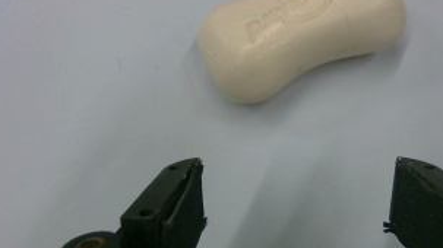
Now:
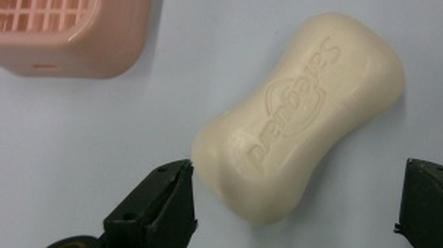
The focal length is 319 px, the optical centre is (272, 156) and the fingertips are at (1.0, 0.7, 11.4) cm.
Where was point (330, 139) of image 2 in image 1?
[324, 51]
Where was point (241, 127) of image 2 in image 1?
[251, 6]
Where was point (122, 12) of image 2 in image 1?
out of view
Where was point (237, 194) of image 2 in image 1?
[225, 52]
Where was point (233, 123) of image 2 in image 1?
[244, 0]
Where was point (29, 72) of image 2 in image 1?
out of view
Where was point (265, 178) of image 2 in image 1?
[253, 47]
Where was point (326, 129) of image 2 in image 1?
[322, 30]
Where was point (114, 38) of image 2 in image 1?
out of view
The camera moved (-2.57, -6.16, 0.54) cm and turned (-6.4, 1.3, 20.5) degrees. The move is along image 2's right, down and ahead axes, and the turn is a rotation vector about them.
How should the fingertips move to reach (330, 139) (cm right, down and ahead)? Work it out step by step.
Same point in image 1: (324, 51)
Lens distortion: small
Corrected for the turn = (324, 51) rotated by (6.4, -1.3, -20.5) degrees = (271, 0)
Parallax in y = 0 − 139 = -139 px
Pixels from centre = 0 − 156 = -156 px
Depth = (focal length × move down − pixels from centre × move ahead) ÷ parallax = (319 × (-6.16) − (-156) × 0.54) ÷ (-139) = (-1965.04 − (-84.24)) ÷ (-139) = -1880.8 ÷ (-139) = 13.5 cm
Right of the camera = (x − centre x) × depth ÷ focal length = (330 − 272) × 13.5 ÷ 319 = 2.5 cm
Down from the camera = (y − centre y) × depth ÷ focal length = (139 − 156) × 13.5 ÷ 319 = -0.7 cm
Offset = (right, down, depth) − fingertips = (2.5, -0.7, 13.5) − (1.0, 0.7, 11.4) = (1.5, -1.4, 2.1) cm
Would closing now pinch that exact spot? no
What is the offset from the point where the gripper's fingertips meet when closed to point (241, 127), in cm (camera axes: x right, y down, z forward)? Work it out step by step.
Same point in image 1: (251, 6)
Lens distortion: small
Corrected for the turn = (251, 6) rotated by (6.4, -1.3, -20.5) degrees = (181, -20)
Parallax in y = -20 − 127 = -147 px
Pixels from centre = -20 − 156 = -176 px
Depth = (focal length × move down − pixels from centre × move ahead) ÷ parallax = (319 × (-6.16) − (-176) × 0.54) ÷ (-147) = (-1965.04 − (-95.04)) ÷ (-147) = -1870 ÷ (-147) = 12.7 cm
Right of the camera = (x − centre x) × depth ÷ focal length = (241 − 272) × 12.7 ÷ 319 = -1.2 cm
Down from the camera = (y − centre y) × depth ÷ focal length = (127 − 156) × 12.7 ÷ 319 = -1.2 cm
Offset = (right, down, depth) − fingertips = (-1.2, -1.2, 12.7) − (1.0, 0.7, 11.4) = (-2.2, -1.9, 1.3) cm
Would closing now pinch that exact spot? no
